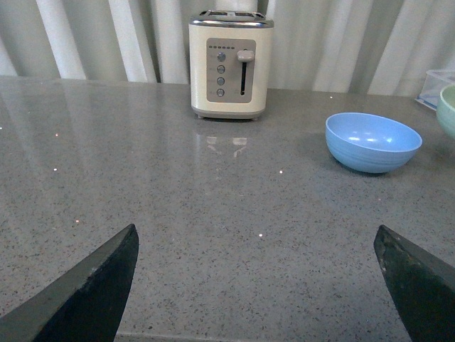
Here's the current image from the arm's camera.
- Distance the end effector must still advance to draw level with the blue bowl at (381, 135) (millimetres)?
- I'd say 355 mm.
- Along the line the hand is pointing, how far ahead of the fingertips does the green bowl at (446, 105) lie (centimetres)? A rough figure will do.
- About 31 cm.
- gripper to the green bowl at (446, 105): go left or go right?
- Pretty sure it's right.
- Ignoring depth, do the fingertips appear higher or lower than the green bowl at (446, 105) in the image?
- The fingertips are lower in the image.
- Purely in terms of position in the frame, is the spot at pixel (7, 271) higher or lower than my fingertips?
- In the frame, the spot at pixel (7, 271) appears lower than the fingertips.
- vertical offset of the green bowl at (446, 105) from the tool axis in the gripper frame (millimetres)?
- You'd move 42 mm down.
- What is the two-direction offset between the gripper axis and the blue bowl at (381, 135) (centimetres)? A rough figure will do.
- Go 24 cm to the right and 10 cm down.
